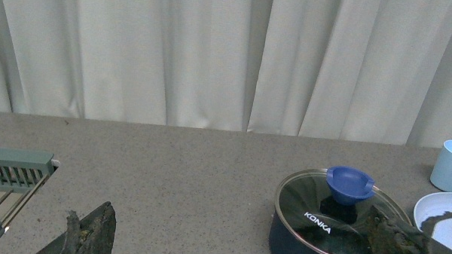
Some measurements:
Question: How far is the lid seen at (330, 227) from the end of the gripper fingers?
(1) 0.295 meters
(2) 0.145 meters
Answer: 1

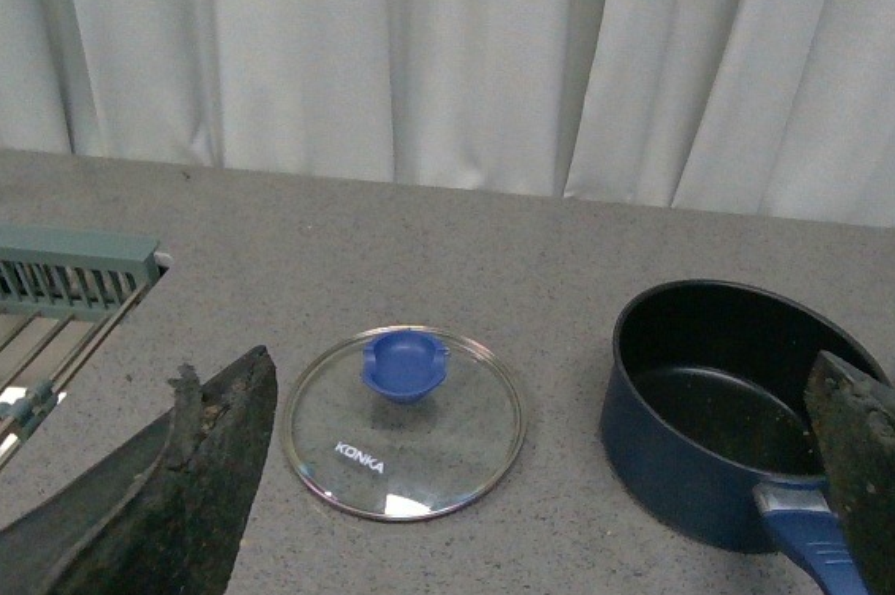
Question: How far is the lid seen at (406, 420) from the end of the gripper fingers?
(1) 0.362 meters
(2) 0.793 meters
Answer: 1

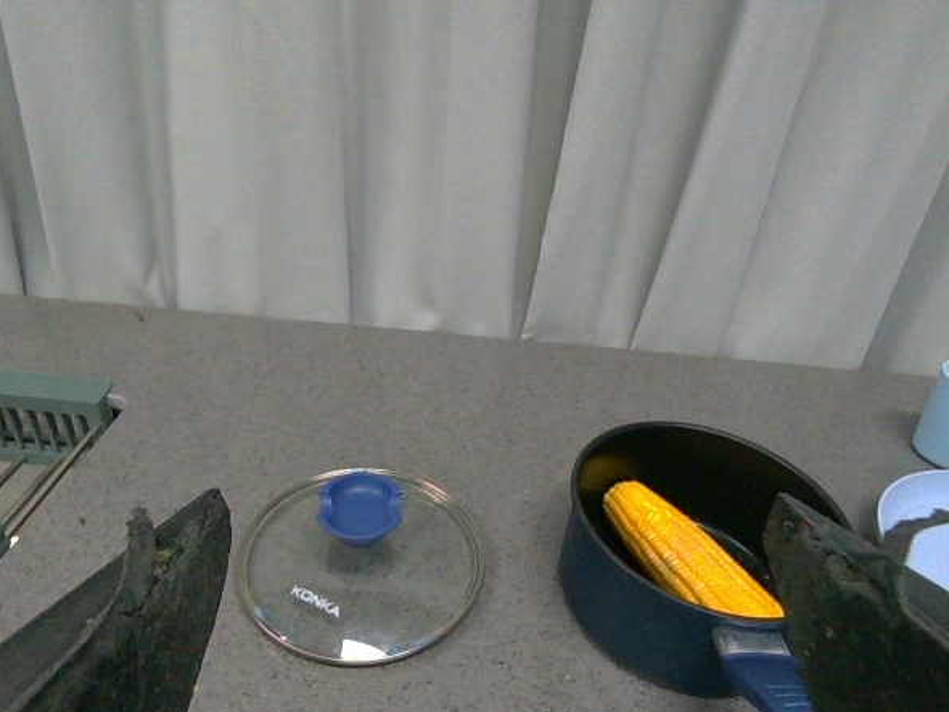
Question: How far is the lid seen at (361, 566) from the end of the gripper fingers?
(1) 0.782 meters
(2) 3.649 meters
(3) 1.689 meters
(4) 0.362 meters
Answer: 4

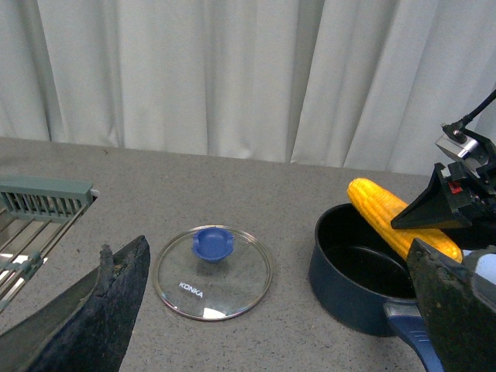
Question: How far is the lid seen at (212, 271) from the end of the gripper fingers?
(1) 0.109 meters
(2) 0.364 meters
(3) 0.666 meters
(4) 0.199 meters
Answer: 2

